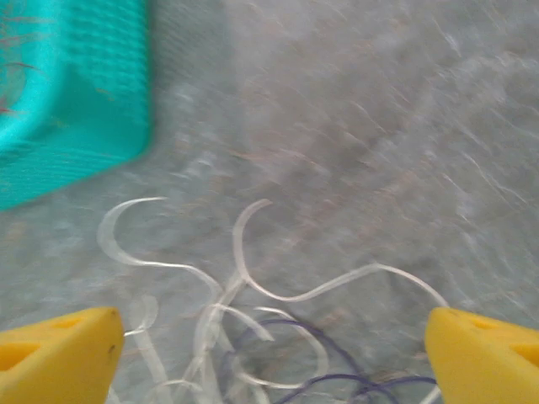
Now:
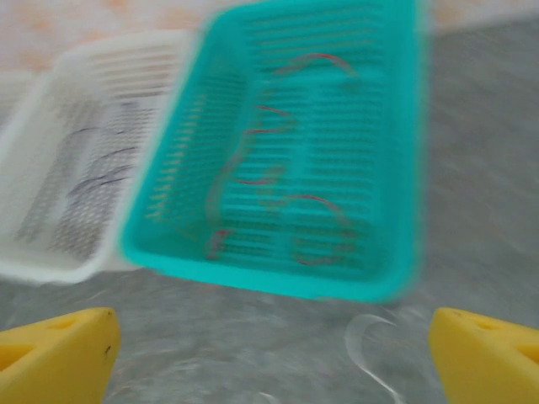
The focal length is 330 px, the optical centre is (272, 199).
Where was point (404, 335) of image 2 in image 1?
[196, 192]
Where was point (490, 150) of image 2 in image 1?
out of view
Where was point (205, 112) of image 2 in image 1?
out of view
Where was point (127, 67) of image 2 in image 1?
out of view
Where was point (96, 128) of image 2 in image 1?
out of view
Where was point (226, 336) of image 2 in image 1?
[32, 283]
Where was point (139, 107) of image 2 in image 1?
out of view
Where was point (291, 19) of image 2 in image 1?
out of view
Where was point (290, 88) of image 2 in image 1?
out of view
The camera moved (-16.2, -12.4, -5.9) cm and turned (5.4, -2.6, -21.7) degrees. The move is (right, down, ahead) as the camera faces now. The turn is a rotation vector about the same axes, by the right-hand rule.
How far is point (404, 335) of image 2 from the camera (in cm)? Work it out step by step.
In image 1: (196, 192)
Lens distortion: small
Without the rotation = (196, 192) rotated by (-5.4, 2.6, 21.7) degrees = (213, 198)
Disparity in x = 213 - 404 = -191 px
Pixels from centre = 213 - 272 = -59 px
Depth = (focal length * move right - pixels from centre * move ahead) / disparity = (330 * (-16.2) - (-59) * (-5.9)) / (-191) = (-5346 - 348.1) / (-191) = -5694.1 / (-191) = 29.8 cm
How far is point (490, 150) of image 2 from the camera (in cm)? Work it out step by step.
In image 1: out of view, so can't triangulate
Depth by eye ≈ 34.9 cm
